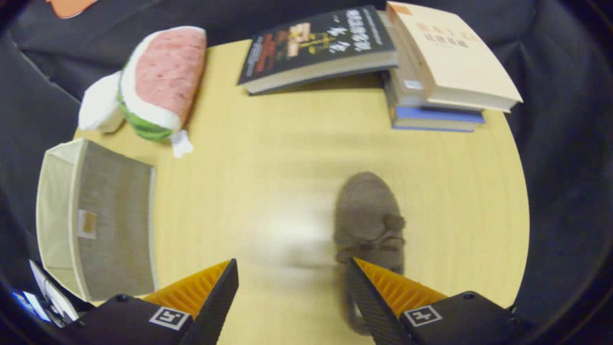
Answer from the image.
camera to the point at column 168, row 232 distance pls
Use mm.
305 mm.
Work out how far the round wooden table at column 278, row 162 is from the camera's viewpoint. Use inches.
12.9 in.
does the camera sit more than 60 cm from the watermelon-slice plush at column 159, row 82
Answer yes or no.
No.
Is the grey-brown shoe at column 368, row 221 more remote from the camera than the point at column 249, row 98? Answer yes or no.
No.
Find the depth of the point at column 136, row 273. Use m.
0.244 m.
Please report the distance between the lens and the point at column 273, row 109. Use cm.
36.3 cm.
